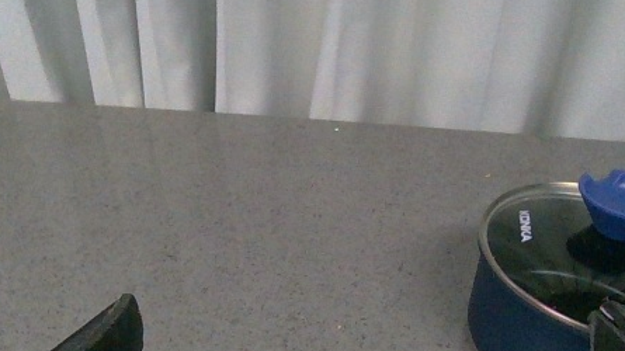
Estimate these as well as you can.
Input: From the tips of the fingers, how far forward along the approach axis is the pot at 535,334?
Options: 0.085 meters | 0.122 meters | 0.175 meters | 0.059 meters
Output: 0.175 meters
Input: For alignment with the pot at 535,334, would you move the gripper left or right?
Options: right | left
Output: right
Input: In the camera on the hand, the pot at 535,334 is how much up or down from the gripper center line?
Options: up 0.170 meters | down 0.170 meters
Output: down 0.170 meters
